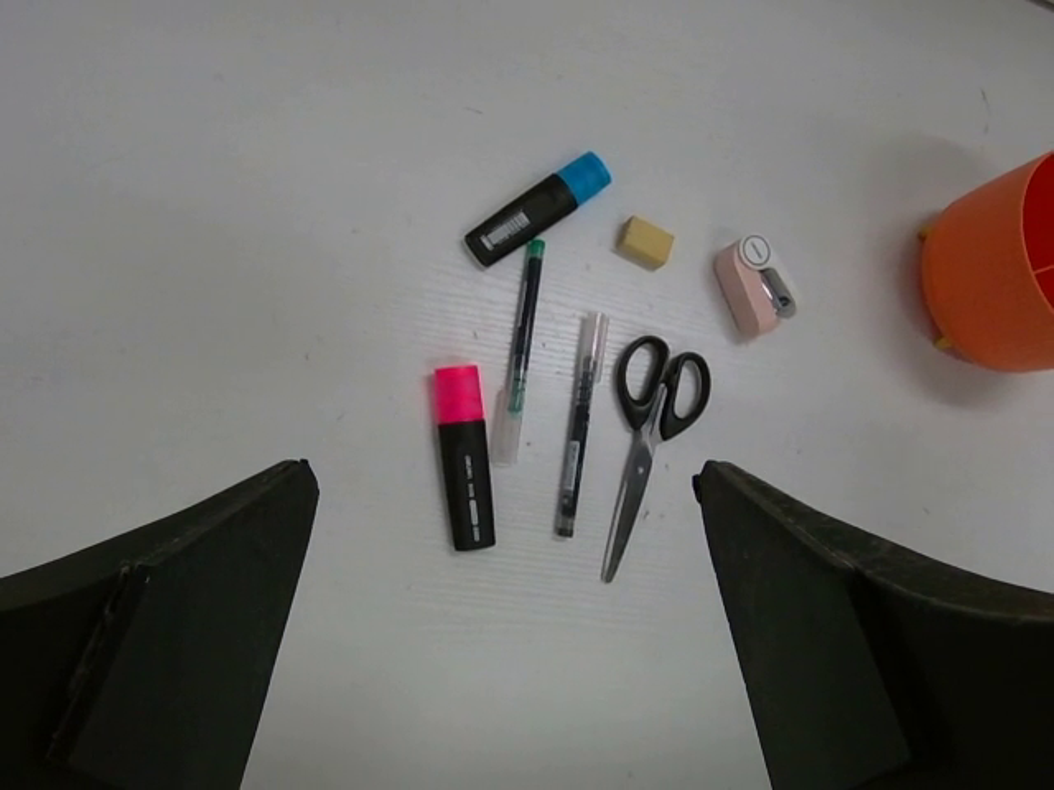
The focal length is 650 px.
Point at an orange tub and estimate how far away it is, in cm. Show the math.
Position in the image: (990, 246)
Endpoints: (988, 183), (988, 366)
Apparent size = 366 - 183 = 183 px
Actual size ≈ 13.0 cm
Distance = focal length * actual size / apparent size = 650 * 13.0 / 183 = 46.2 cm
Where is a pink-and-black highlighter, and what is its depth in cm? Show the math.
Position in the image: (458, 395)
Endpoints: (454, 368), (476, 548)
Apparent size = sqrt((476 - 454)^2 + (548 - 368)^2) = 181 px
Actual size ≈ 10.2 cm
Distance = focal length * actual size / apparent size = 650 * 10.2 / 181 = 36.6 cm
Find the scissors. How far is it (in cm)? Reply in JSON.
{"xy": [652, 418], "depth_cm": 41.3}
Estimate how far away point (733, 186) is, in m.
0.463
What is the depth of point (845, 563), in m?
0.085
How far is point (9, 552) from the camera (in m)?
0.306
